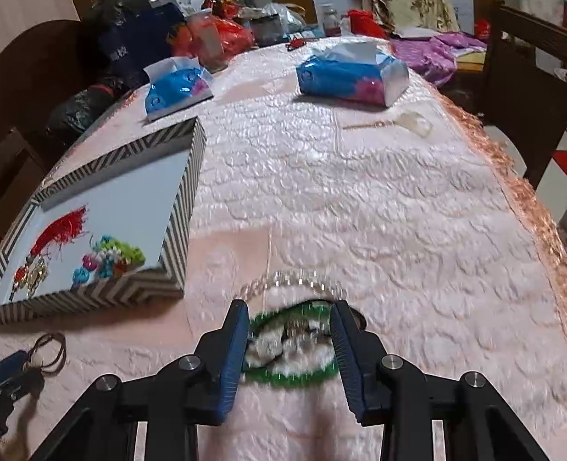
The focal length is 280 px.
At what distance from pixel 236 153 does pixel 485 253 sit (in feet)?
0.857

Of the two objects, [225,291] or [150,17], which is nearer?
[225,291]

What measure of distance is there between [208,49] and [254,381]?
2.460ft

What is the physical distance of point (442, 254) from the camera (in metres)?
0.167

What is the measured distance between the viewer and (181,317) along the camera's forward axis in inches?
6.97

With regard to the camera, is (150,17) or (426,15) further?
(426,15)

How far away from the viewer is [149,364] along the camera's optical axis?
0.156m

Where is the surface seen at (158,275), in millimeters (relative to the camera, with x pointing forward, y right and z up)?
(167, -80, -29)

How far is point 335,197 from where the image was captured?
0.223 metres

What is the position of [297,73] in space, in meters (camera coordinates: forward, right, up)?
(0.357, 0.020, 0.222)

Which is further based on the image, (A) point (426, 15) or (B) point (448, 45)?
(A) point (426, 15)

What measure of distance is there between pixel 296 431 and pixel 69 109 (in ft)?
3.579

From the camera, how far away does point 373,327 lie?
14.7 centimetres

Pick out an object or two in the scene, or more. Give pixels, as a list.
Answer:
- green bead bracelet (294, 377)
- clear bead bracelet (294, 281)

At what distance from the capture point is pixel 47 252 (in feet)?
0.895

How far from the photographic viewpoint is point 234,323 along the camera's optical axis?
96 mm

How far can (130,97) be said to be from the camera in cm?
70.8

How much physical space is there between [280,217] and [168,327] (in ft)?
0.381
